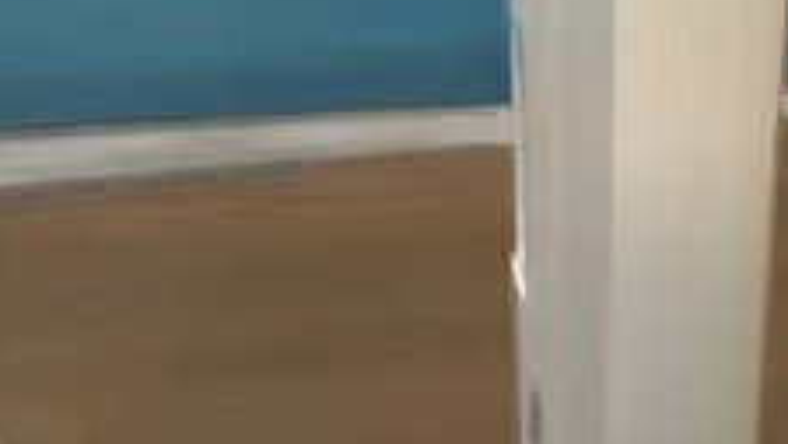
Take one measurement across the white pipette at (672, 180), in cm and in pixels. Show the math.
Physical span ≈ 2.4 cm
Opposite edges: (516, 180), (775, 180)
Apparent span = 775 - 516 = 259 px
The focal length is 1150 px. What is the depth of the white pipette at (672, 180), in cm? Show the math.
Depth = focal length * physical span / apparent span = 1150 * 2.4 / 259 = 10.7 cm
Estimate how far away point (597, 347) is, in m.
0.105
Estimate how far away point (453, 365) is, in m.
0.386
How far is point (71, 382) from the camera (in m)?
0.380
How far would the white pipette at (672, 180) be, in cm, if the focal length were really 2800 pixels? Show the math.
Depth = focal length * physical span / apparent span = 2800 * 2.4 / 259 = 25.9 cm
